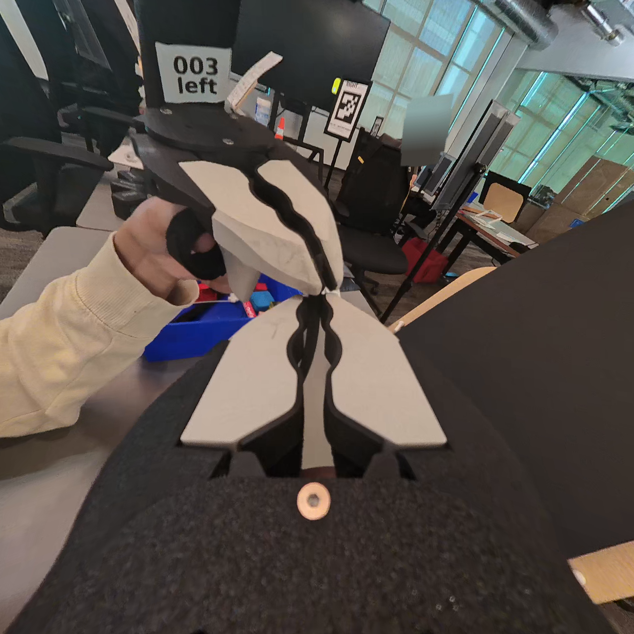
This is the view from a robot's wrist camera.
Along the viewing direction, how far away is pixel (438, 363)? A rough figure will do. Approx. 0.4 metres.
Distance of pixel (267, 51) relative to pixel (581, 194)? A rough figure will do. Approx. 4.9 metres.
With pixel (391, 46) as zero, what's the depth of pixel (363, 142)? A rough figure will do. Approx. -2.7 metres.
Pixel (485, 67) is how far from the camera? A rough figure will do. Approx. 4.8 metres.
